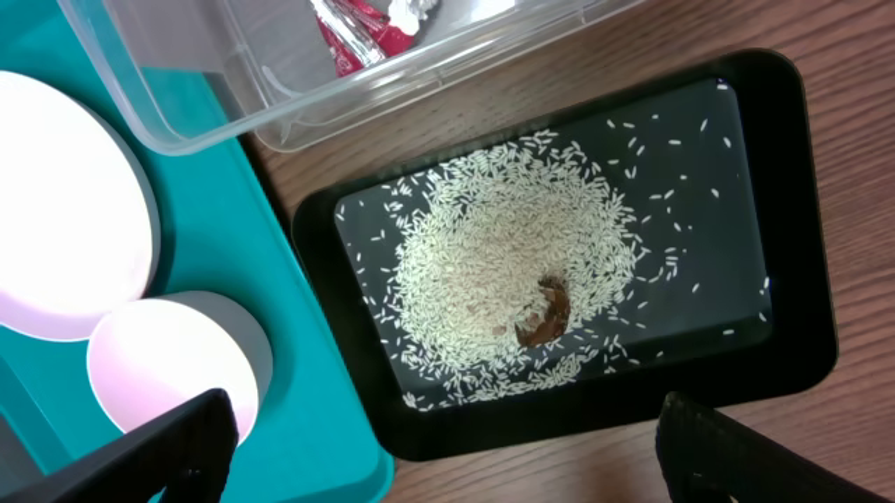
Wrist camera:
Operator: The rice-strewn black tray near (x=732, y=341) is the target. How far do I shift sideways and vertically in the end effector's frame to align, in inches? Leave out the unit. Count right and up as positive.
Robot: (7.2, -4.0)
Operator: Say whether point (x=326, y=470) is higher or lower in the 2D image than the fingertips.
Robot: lower
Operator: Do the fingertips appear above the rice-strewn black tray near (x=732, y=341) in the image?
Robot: no
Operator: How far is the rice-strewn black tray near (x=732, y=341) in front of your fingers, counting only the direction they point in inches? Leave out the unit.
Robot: 6.5
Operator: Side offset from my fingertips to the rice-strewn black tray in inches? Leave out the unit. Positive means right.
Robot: 7.2
